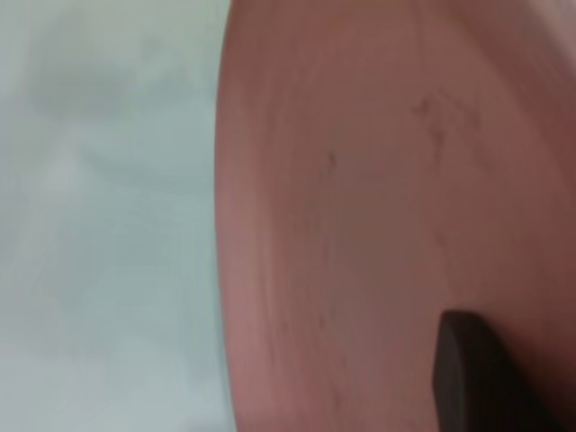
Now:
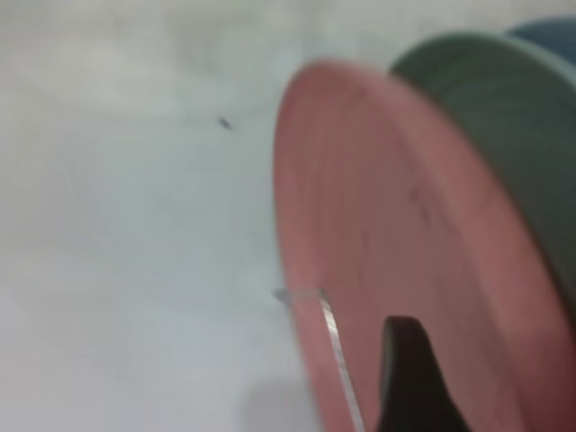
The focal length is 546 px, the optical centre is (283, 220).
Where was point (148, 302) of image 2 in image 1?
[215, 304]
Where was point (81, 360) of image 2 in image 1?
[162, 359]
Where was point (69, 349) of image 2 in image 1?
[150, 350]
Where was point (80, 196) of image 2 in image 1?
[144, 213]
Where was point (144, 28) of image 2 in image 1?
[184, 62]
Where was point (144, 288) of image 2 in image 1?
[210, 291]
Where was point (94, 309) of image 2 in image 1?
[169, 312]
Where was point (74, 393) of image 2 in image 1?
[159, 389]
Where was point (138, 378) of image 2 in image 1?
[214, 371]
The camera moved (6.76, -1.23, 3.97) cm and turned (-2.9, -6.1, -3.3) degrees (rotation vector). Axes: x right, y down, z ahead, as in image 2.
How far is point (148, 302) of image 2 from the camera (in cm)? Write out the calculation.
In image 1: (215, 304)
Lens distortion: small
Without the rotation = (215, 304) rotated by (2.9, 6.1, 3.3) degrees = (270, 273)
Shift in x = 270 − 148 = 122 px
Pixels from centre = 270 − 283 = -13 px
Depth = (focal length × move right − pixels from centre × move ahead) ÷ shift = (546 × 6.76 − (-13) × 3.97) ÷ 122 = (3690.96 − (-51.61)) ÷ 122 = 3742.57 ÷ 122 = 30.7 cm
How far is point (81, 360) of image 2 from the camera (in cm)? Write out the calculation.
In image 1: (162, 359)
Lens distortion: small
Without the rotation = (162, 359) rotated by (2.9, 6.1, 3.3) degrees = (216, 322)
Shift in x = 216 − 81 = 135 px
Pixels from centre = 216 − 283 = -67 px
Depth = (focal length × move right − pixels from centre × move ahead) ÷ shift = (546 × 6.76 − (-67) × 3.97) ÷ 135 = (3690.96 − (-265.99)) ÷ 135 = 3956.95 ÷ 135 = 29.3 cm
